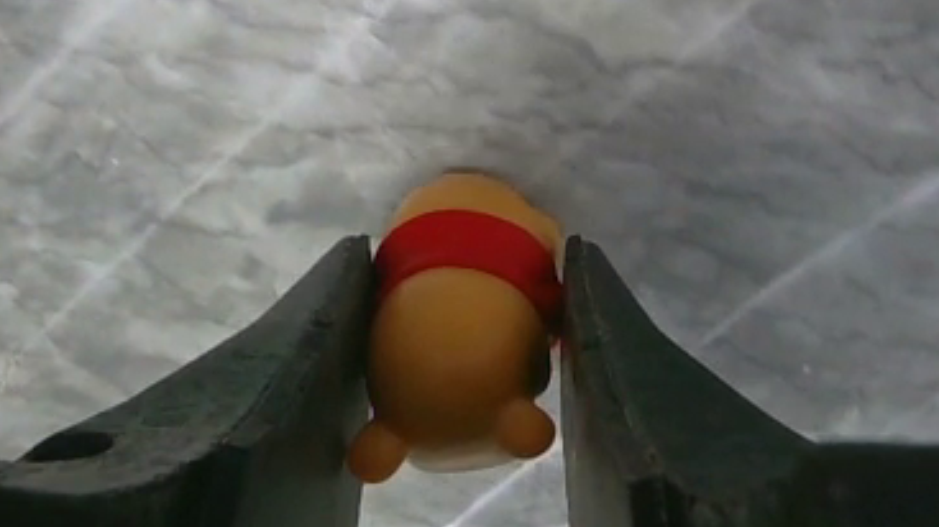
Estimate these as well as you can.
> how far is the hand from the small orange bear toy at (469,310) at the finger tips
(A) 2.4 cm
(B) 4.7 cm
A
